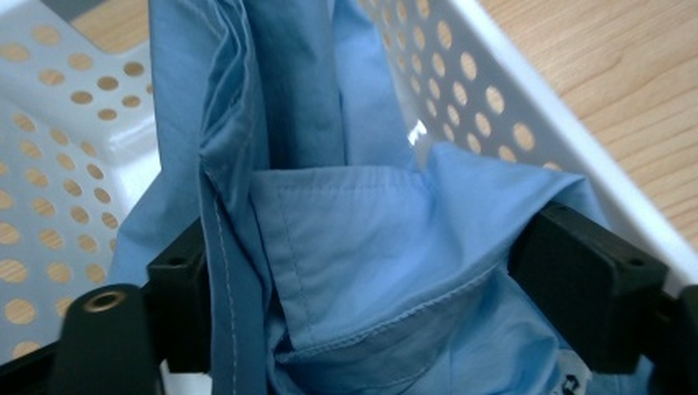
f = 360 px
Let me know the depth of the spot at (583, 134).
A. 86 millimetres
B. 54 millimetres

A

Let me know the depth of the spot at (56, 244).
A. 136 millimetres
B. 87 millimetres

A

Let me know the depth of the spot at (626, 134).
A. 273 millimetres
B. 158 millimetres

B

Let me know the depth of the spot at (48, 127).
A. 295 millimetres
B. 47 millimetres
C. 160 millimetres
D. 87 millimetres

C

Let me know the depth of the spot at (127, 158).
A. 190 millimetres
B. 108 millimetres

A

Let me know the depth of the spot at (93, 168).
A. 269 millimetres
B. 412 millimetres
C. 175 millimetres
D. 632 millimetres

C

